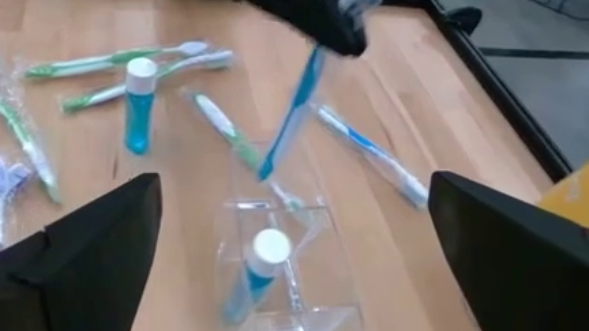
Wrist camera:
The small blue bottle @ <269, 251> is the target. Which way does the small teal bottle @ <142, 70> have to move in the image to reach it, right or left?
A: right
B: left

A: right

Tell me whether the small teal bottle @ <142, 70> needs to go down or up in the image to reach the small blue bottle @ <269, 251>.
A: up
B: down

B: down

